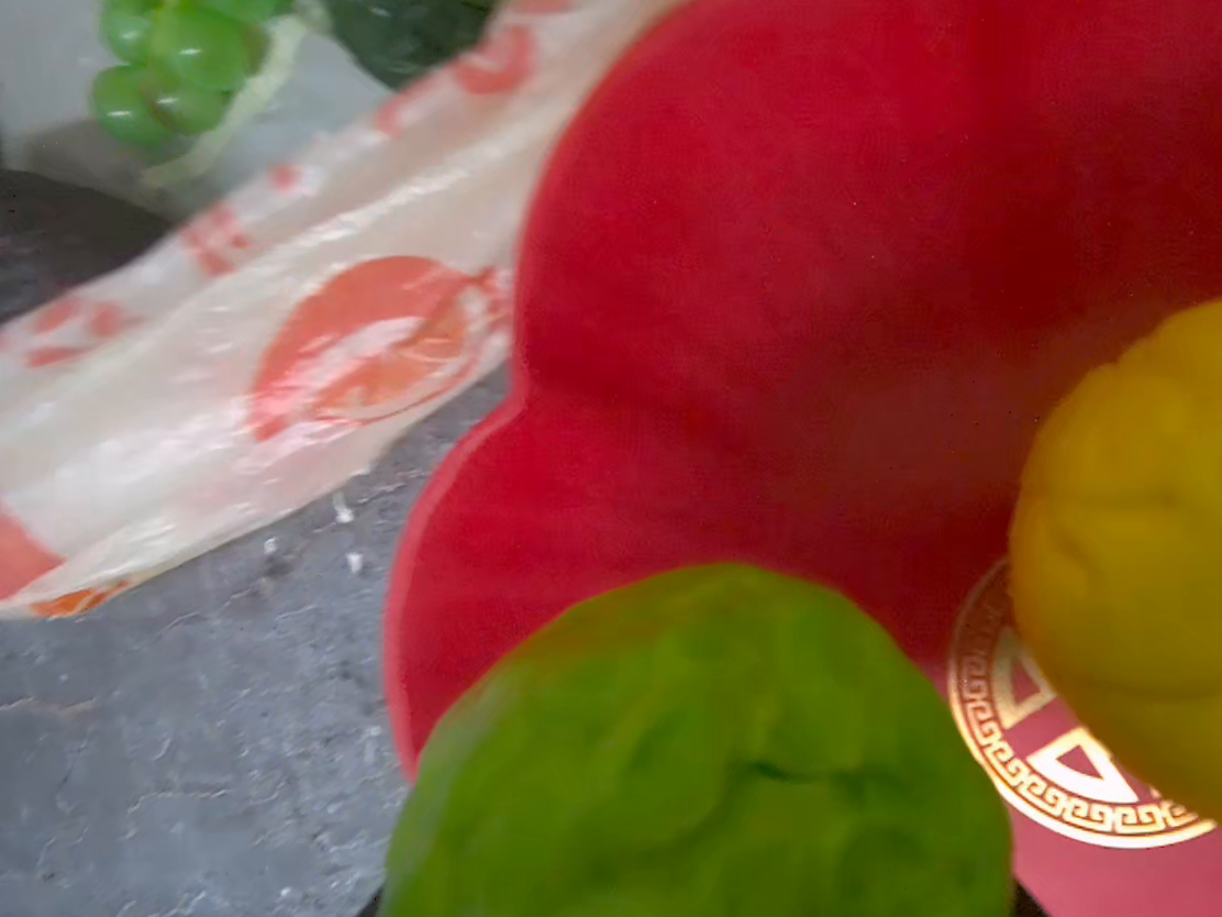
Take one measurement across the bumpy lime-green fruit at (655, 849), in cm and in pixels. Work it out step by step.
True span ≈ 6.2 cm
Opposite edges: (390, 849), (1009, 849)
Apparent span = 1009 - 390 = 619 px
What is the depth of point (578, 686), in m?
0.072
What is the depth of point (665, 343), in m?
0.138
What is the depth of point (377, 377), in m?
0.139
